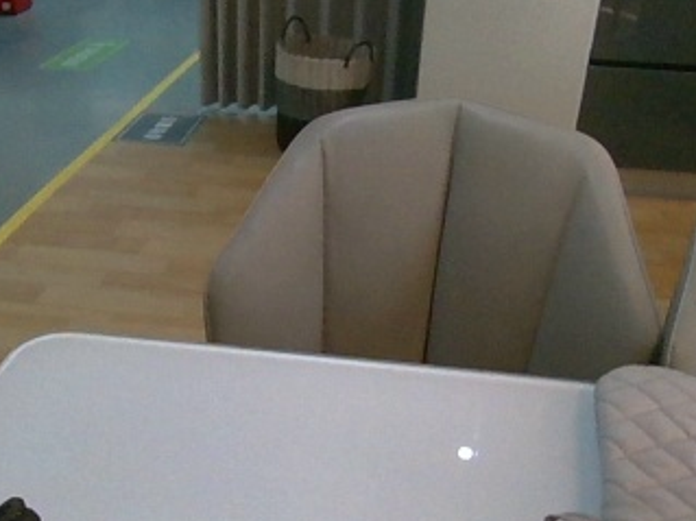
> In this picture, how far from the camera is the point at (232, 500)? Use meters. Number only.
0.618
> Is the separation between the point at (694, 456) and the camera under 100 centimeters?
Yes.
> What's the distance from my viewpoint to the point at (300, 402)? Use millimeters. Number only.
758
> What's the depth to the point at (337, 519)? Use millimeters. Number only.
604
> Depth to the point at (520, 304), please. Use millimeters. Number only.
878
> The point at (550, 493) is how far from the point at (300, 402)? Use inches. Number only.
9.1
